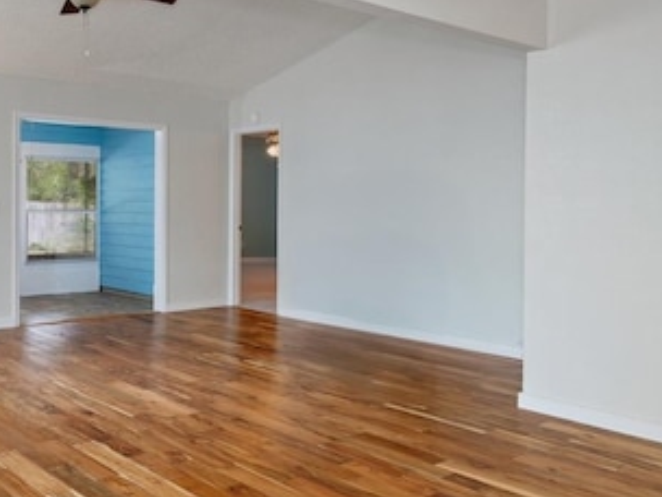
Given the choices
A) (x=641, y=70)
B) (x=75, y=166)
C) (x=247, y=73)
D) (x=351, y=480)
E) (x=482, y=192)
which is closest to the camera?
(x=351, y=480)

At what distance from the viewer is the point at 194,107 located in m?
7.87

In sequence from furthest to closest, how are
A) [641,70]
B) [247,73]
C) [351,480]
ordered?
[247,73], [641,70], [351,480]

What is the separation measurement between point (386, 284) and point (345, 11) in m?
2.56

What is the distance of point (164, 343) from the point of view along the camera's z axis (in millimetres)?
5989

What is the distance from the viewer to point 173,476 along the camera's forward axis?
3.03 m

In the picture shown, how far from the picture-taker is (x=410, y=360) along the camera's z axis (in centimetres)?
571

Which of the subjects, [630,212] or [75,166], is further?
[75,166]

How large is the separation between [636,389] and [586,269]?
0.70 m

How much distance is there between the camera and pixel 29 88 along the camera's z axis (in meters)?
6.41

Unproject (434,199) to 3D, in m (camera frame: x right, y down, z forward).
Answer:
(0.89, -0.44, 6.46)

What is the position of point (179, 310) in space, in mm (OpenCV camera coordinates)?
(-1759, 717, 7768)

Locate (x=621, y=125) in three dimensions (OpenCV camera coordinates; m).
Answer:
(1.56, -0.68, 4.12)

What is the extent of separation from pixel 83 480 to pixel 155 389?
1576 millimetres

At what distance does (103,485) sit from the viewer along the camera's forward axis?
287cm

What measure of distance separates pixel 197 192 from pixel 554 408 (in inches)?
191

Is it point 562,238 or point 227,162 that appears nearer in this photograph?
point 562,238

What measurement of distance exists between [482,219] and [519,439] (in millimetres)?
2588

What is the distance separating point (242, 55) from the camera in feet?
23.0

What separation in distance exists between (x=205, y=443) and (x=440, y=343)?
333 centimetres

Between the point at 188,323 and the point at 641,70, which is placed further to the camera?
the point at 188,323

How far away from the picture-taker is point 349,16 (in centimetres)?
656

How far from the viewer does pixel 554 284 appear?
4390 mm
